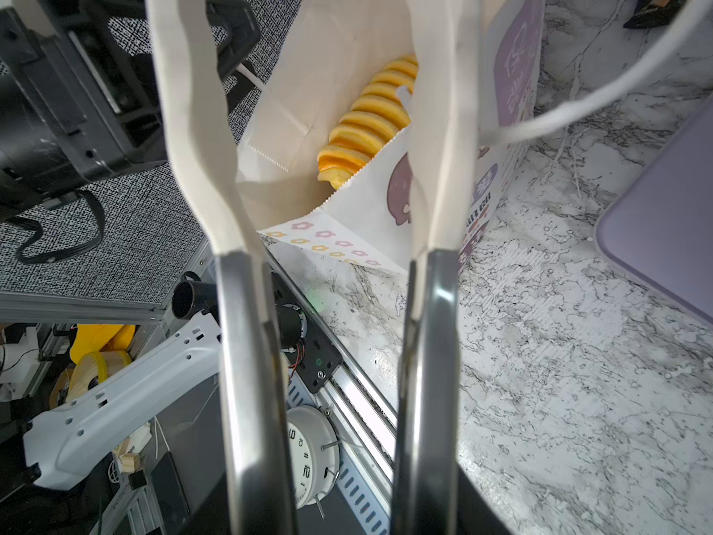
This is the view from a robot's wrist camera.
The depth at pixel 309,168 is 24 centimetres.
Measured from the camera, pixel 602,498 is 30 centimetres away.
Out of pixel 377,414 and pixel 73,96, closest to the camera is pixel 73,96.
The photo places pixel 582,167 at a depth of 35 centimetres.
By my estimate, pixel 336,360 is 44 centimetres from the camera.
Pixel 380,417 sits 41 centimetres from the camera.
